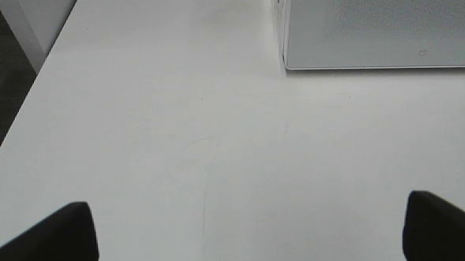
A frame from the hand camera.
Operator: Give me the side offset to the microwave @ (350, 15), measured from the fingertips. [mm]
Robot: 121 millimetres right
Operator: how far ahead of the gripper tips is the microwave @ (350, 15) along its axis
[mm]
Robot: 375 millimetres
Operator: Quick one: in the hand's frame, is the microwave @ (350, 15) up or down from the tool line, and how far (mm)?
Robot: 42 millimetres up
